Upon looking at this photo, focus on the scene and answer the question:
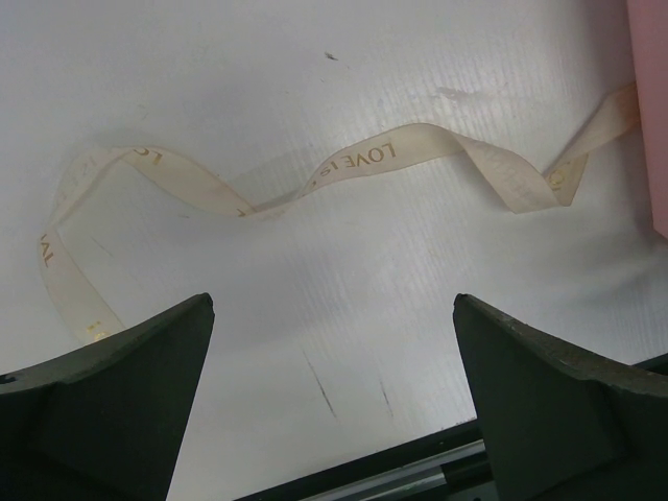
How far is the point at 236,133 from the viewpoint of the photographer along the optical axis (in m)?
0.241

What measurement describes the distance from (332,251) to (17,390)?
208mm

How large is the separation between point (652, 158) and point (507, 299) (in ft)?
0.393

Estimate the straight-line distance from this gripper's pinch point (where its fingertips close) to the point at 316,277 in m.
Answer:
0.119

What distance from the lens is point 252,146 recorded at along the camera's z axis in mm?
243

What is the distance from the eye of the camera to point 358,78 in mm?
235

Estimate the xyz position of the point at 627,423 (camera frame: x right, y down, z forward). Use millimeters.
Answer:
(43, 25, 60)

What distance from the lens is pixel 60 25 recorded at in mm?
220

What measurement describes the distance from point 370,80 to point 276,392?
21.5 cm

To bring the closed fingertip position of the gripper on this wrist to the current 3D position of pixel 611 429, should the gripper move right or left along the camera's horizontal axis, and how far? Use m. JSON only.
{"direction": "right", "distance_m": 0.045}

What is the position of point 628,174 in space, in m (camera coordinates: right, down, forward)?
(0.185, -0.052, 0.256)

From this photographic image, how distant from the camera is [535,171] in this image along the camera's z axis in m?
0.239

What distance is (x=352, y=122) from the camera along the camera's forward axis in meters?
0.242

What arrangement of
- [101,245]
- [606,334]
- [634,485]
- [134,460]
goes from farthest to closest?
1. [606,334]
2. [101,245]
3. [134,460]
4. [634,485]

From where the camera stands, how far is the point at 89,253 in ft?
0.842

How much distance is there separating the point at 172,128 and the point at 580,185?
0.831 feet

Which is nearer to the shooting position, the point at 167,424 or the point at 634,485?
the point at 634,485

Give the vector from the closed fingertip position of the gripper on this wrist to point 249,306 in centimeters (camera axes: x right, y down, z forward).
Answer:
(-5.6, 1.5, 12.2)

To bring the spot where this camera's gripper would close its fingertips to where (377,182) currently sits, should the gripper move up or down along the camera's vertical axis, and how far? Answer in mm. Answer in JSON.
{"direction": "up", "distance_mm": 63}

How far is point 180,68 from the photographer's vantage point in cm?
22.9

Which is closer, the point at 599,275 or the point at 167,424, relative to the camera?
the point at 167,424

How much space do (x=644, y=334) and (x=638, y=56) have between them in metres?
0.188

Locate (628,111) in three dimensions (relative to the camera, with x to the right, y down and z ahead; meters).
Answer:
(0.174, -0.087, 0.242)

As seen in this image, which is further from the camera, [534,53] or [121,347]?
[534,53]

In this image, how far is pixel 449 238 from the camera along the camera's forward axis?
264mm

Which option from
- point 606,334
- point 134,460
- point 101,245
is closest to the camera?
point 134,460

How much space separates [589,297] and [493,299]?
0.068 m
